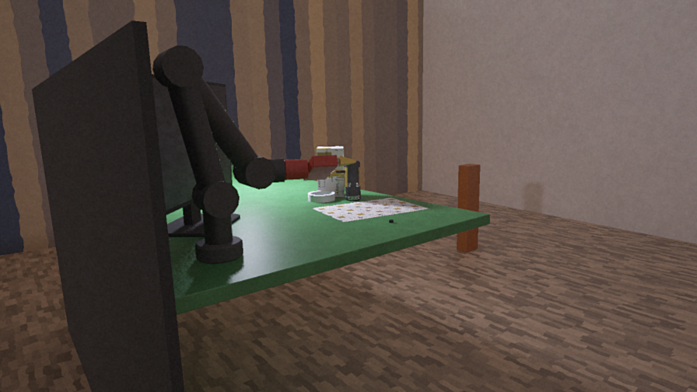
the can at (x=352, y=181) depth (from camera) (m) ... 1.50
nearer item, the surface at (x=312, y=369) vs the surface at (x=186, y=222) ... surface at (x=186, y=222)
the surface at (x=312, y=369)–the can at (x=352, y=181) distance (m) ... 0.95
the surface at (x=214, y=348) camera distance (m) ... 2.17
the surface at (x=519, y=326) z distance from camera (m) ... 2.32
